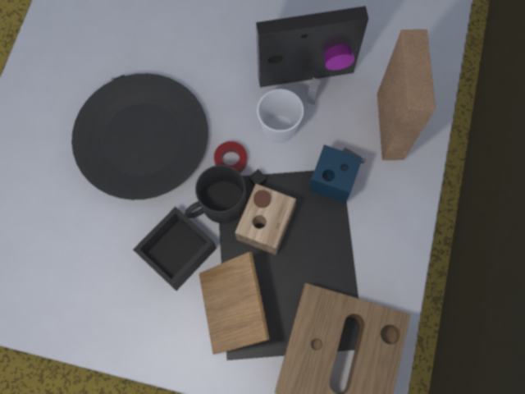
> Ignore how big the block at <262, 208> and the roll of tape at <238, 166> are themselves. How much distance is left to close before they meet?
4.8 centimetres
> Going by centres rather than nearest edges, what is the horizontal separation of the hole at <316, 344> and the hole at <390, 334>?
11.7 centimetres
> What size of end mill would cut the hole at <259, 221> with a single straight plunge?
2.4 centimetres
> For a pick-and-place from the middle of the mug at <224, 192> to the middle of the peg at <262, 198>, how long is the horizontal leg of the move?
7.0 centimetres
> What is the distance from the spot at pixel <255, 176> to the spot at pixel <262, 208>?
7.4 centimetres
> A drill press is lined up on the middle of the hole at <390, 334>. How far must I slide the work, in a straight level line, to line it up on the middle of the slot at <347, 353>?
7.4 centimetres
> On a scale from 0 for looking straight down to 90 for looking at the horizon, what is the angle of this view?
17 deg
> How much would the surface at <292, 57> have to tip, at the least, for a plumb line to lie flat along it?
0 deg
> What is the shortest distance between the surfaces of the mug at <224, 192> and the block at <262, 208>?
0.7 centimetres
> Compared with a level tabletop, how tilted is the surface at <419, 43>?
0 deg
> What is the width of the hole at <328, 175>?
2.2 centimetres
